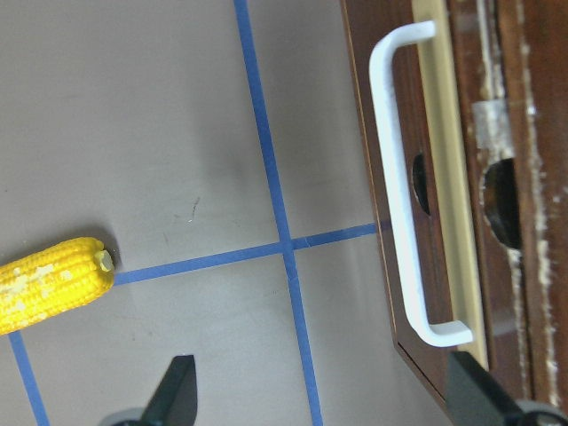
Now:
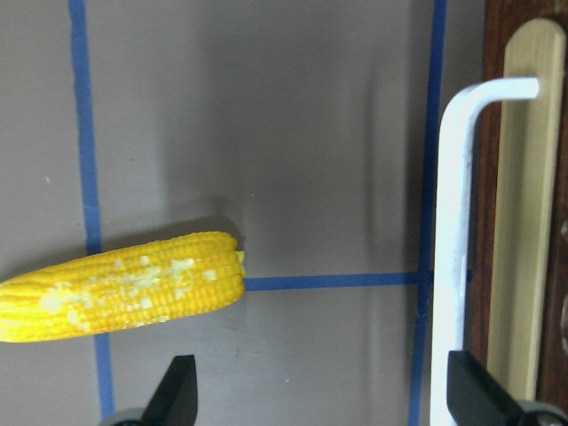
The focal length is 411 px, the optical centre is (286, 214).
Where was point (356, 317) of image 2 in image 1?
[232, 290]
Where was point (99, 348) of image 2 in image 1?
[17, 348]
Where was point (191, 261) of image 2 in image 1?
[51, 265]
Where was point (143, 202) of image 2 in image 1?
[22, 224]
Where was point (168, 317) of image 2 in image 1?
[46, 314]
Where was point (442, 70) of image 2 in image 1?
[257, 62]
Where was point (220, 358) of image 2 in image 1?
[120, 342]
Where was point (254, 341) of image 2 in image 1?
[146, 324]
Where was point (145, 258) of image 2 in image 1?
[17, 269]
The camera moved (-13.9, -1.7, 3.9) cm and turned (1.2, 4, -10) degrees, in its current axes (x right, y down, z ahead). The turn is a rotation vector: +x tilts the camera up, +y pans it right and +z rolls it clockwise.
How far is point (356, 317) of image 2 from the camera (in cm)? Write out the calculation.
Same point in image 1: (232, 290)
Lens distortion: small
With the camera's turn undone = (232, 290) rotated by (-1.2, -4, 10) degrees = (189, 287)
Parallax in x = 189 − 356 = -167 px
Pixels from centre = 189 − 286 = -97 px
Depth = (focal length × move right − pixels from centre × move ahead) ÷ parallax = (411 × (-13.9) − (-97) × 3.9) ÷ (-167) = (-5712.9 − (-378.3)) ÷ (-167) = -5334.6 ÷ (-167) = 31.9 cm
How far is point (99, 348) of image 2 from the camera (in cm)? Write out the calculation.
Same point in image 1: (17, 348)
Lens distortion: small
With the camera's turn undone = (17, 348) rotated by (-1.2, -4, 10) degrees = (-49, 310)
Parallax in x = -49 − 99 = -148 px
Pixels from centre = -49 − 286 = -335 px
Depth = (focal length × move right − pixels from centre × move ahead) ÷ parallax = (411 × (-13.9) − (-335) × 3.9) ÷ (-148) = (-5712.9 − (-1306.5)) ÷ (-148) = -4406.4 ÷ (-148) = 29.8 cm
